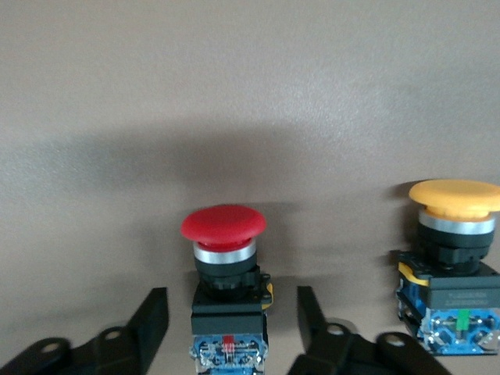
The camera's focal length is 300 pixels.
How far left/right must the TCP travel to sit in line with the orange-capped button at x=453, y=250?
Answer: For the orange-capped button at x=453, y=250: 95 mm to the right.
